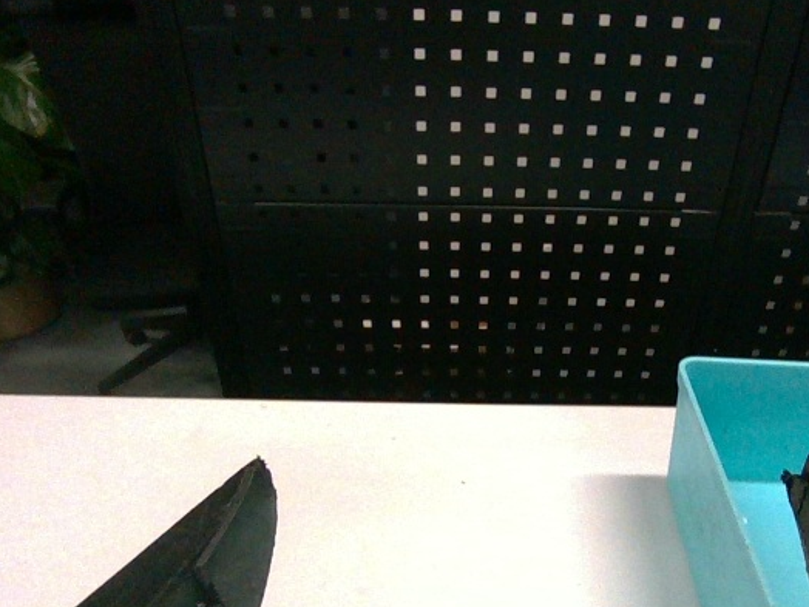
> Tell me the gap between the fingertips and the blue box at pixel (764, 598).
Approximately 20.6 cm.
